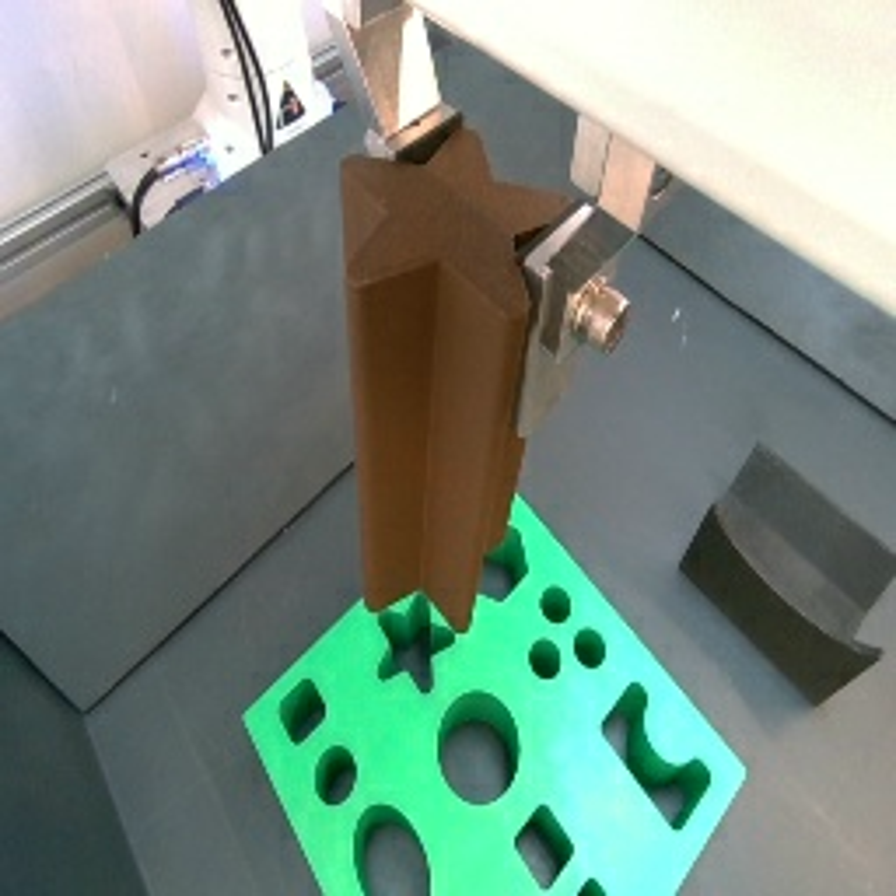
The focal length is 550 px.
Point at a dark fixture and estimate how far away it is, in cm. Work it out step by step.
Position in the image: (792, 561)
Opposite edges: (739, 630), (850, 519)
Apparent size = √((850 - 739)² + (630 - 519)²) = 157 px
True size ≈ 11.6 cm
Distance = focal length · true size / apparent size = 550 · 11.6 / 157 = 40.6 cm
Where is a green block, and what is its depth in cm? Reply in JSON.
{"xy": [351, 719], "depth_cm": 35.9}
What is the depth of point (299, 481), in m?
0.481
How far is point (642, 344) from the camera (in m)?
0.571
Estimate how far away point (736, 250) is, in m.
0.629
